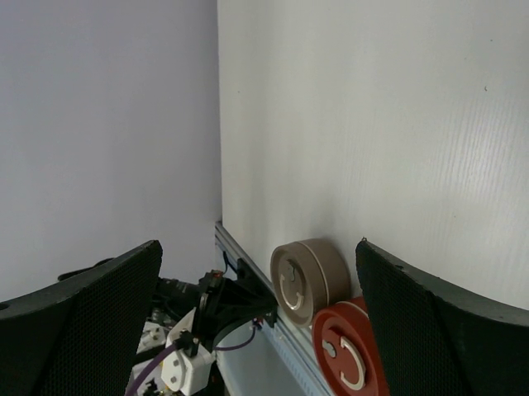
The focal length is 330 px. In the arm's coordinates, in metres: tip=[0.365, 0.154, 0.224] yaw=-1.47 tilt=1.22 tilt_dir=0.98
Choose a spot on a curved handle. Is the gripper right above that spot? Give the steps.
Curved handle: at (296, 307)
Going straight down, the gripper lands at: (511, 202)
Offset right in the image ~ -0.210 m
Offset up in the image ~ -0.190 m
Image right, in the arm's axes = (cos(yaw), sin(yaw)) = (cos(-1.47), sin(-1.47)) = (0.101, -0.995)
Image up, in the arm's axes = (-sin(yaw), cos(yaw)) = (0.995, 0.101)
Move = offset right * image right + offset up * image up = -0.210 * (0.101, -0.995) + (-0.190) * (0.995, 0.101) = (-0.210, 0.190) m
Goal = tip + move = (0.365, 0.154) + (-0.210, 0.190) = (0.155, 0.344) m
Length of the move = sqrt((-0.210)**2 + 0.190**2) = 0.283 m
Lined up (within 0.02 m)? 0.283 >= 0.02, so no
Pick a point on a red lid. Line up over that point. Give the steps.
Red lid: at (345, 350)
Going straight down, the gripper lands at: (511, 202)
Offset right in the image ~ -0.105 m
Offset up in the image ~ -0.184 m
Image right, in the arm's axes = (cos(yaw), sin(yaw)) = (cos(-1.47), sin(-1.47)) = (0.101, -0.995)
Image up, in the arm's axes = (-sin(yaw), cos(yaw)) = (0.995, 0.101)
Move = offset right * image right + offset up * image up = -0.105 * (0.101, -0.995) + (-0.184) * (0.995, 0.101) = (-0.194, 0.086) m
Goal = tip + move = (0.365, 0.154) + (-0.194, 0.086) = (0.171, 0.240) m
Length of the move = sqrt((-0.194)**2 + 0.086**2) = 0.212 m
Already lined up (within 0.02 m)? 0.212 >= 0.02, so no
